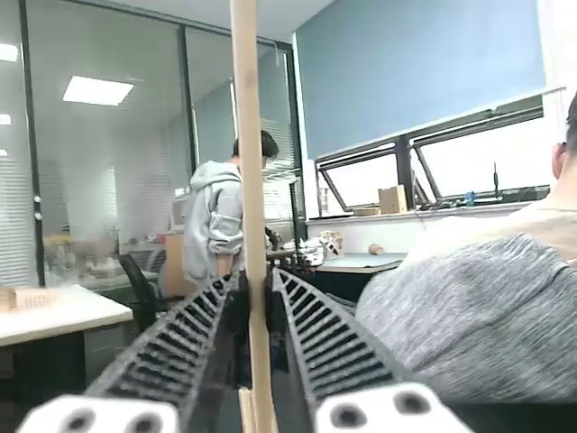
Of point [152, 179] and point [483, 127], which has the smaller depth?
point [483, 127]

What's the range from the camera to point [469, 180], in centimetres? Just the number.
229

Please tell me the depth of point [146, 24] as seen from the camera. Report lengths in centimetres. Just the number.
257

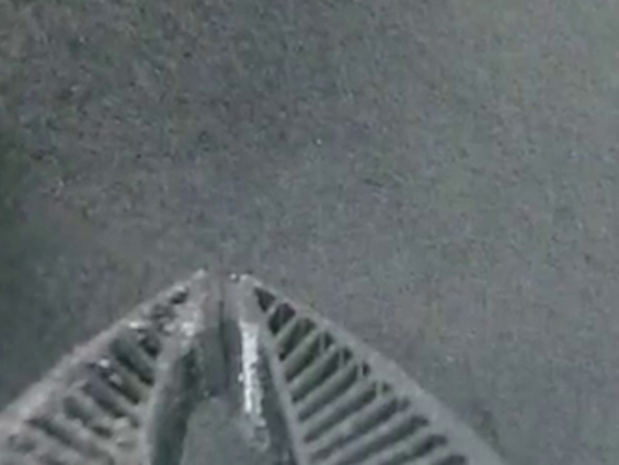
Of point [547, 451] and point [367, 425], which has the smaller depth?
point [367, 425]

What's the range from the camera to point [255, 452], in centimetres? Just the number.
21

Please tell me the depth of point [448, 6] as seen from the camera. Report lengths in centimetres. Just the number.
27

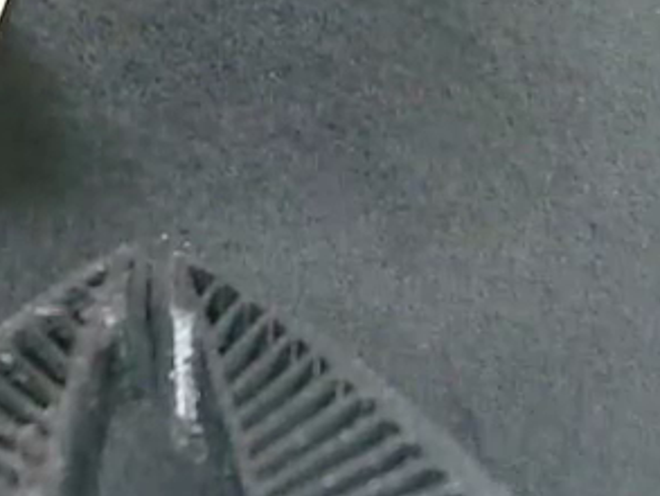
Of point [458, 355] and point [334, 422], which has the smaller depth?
point [334, 422]

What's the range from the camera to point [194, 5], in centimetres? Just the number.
24

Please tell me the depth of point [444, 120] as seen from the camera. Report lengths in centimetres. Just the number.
25

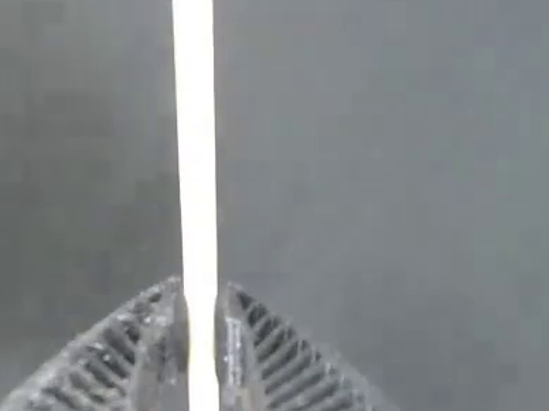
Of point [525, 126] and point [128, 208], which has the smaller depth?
point [128, 208]

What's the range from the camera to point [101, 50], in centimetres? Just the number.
28

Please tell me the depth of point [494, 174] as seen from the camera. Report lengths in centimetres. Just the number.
33

